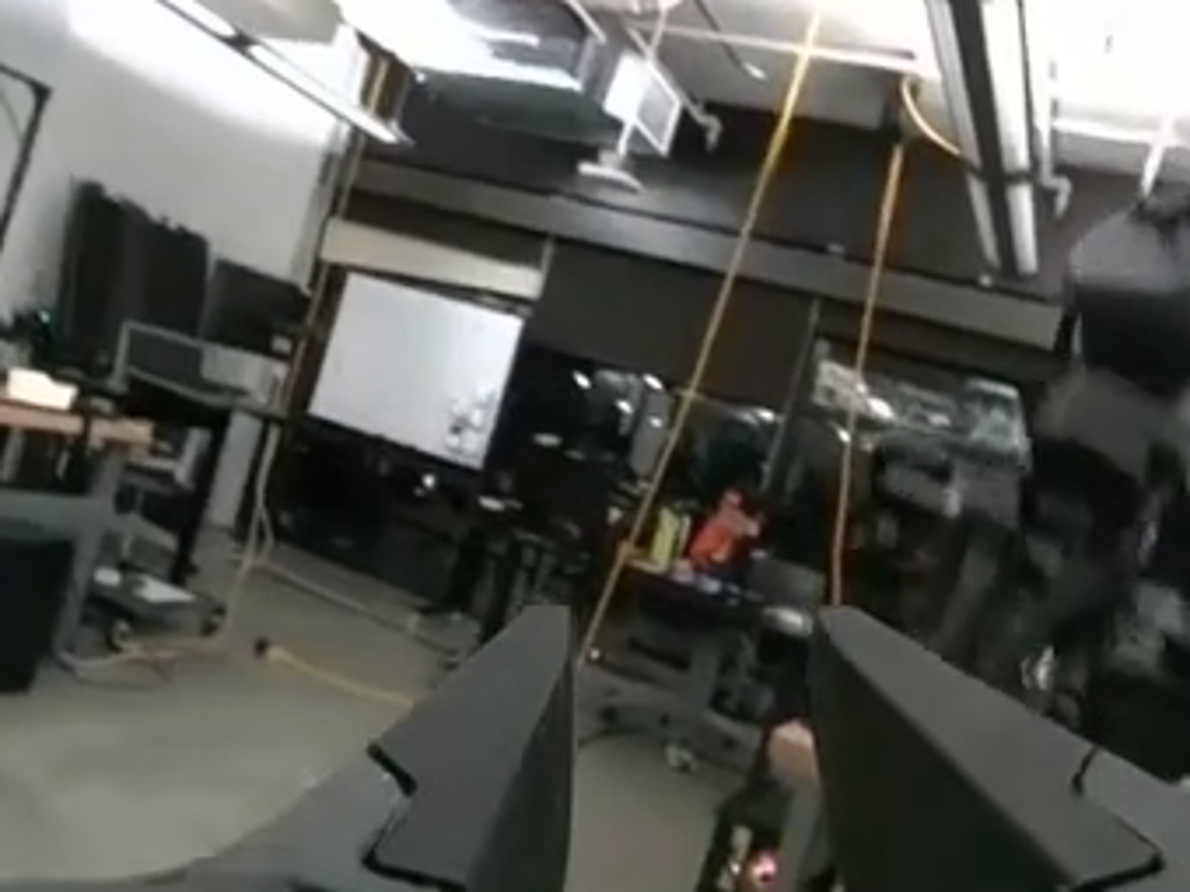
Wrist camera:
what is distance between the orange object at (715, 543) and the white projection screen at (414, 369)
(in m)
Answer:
2.115 m
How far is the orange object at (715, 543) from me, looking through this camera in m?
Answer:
4.456 m
